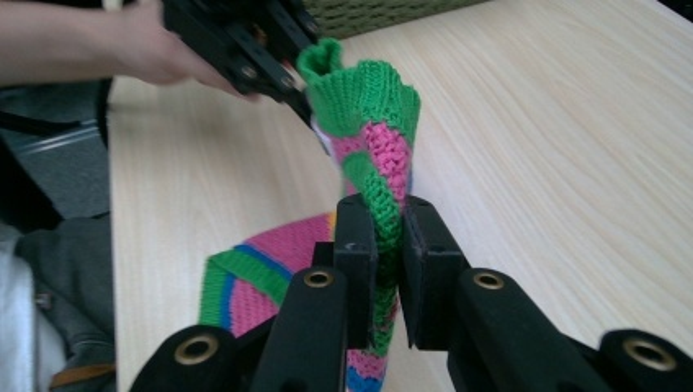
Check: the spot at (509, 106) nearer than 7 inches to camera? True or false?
false
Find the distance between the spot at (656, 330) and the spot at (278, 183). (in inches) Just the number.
11.0
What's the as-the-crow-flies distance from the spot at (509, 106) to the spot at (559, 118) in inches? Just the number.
1.7
